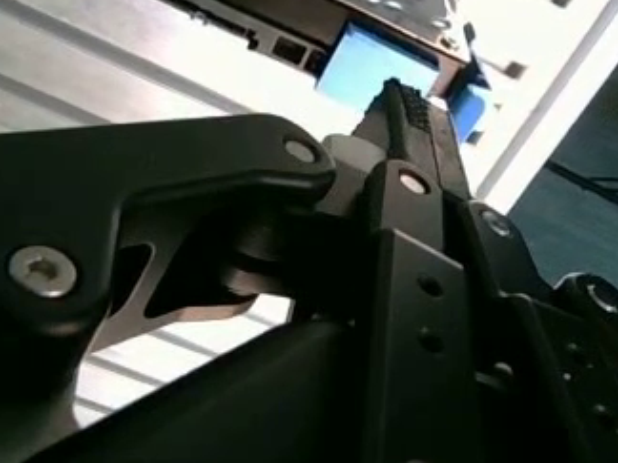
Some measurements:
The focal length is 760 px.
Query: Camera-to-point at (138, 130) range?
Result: 10.0 cm
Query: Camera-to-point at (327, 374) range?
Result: 8.4 cm
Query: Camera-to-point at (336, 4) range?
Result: 18.1 cm
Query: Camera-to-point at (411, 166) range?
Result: 12.3 cm
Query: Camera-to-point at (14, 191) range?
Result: 8.2 cm
